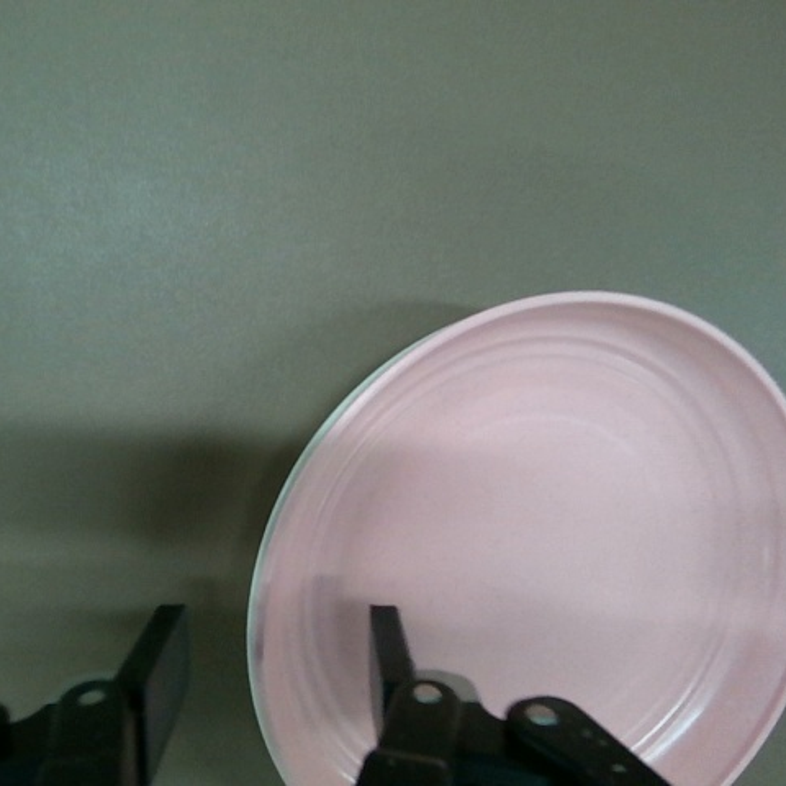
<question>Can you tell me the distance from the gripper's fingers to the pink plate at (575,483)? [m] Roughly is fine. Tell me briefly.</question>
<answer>0.12 m from the fingertips.</answer>
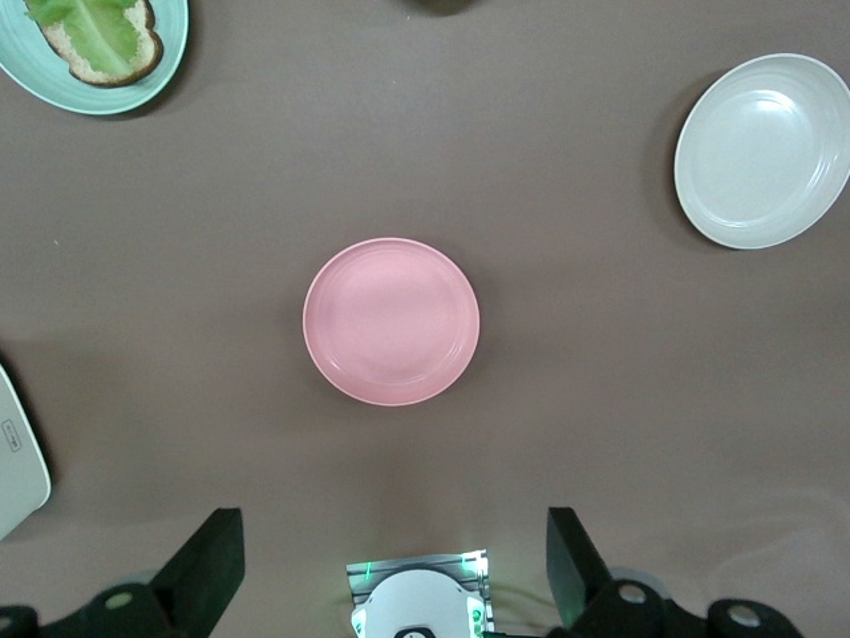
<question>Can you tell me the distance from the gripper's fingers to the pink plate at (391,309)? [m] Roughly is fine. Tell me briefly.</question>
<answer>0.44 m from the fingertips.</answer>
